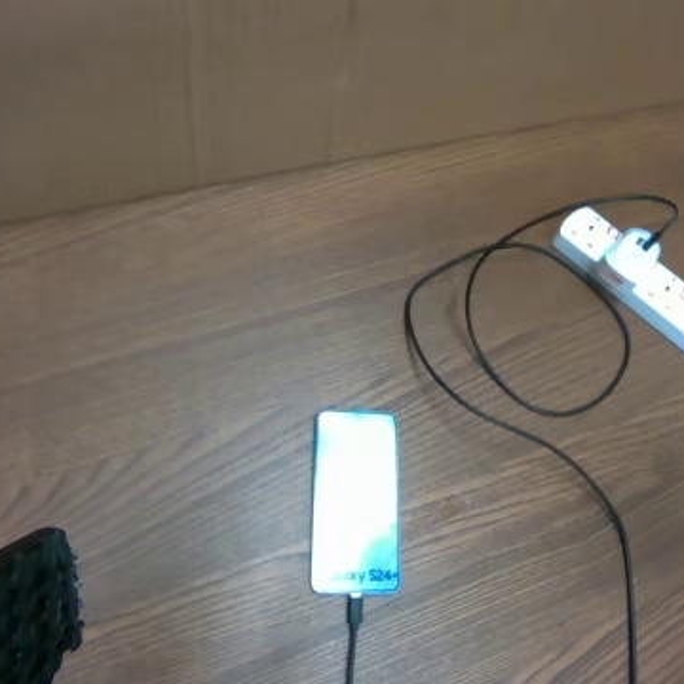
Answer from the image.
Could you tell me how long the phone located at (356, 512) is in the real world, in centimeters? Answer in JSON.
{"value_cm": 15.8}
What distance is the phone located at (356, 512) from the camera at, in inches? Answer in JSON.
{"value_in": 21.3}
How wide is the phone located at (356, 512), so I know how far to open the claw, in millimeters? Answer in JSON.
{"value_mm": 74}
